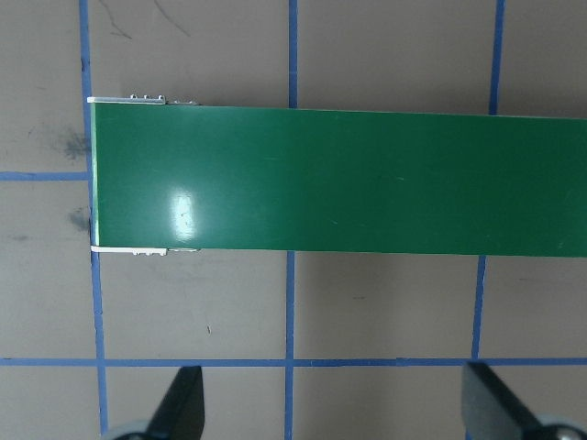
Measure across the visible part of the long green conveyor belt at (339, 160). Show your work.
Real size ≈ 14.7 cm
Endpoints: (338, 250), (340, 111)
Size in pixels = √((340 − 338)² + (250 − 111)²) = 139 px
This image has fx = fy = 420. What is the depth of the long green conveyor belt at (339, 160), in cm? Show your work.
Distance from the camera = focal length × real size / size in pixels = 420 × 14.7 / 139 = 44.4 cm
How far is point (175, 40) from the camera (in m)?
0.493
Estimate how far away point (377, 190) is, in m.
0.451
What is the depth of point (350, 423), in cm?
55.7
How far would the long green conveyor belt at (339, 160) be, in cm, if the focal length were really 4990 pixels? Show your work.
Distance from the camera = focal length × real size / size in pixels = 4990 × 14.7 / 139 = 527.7 cm
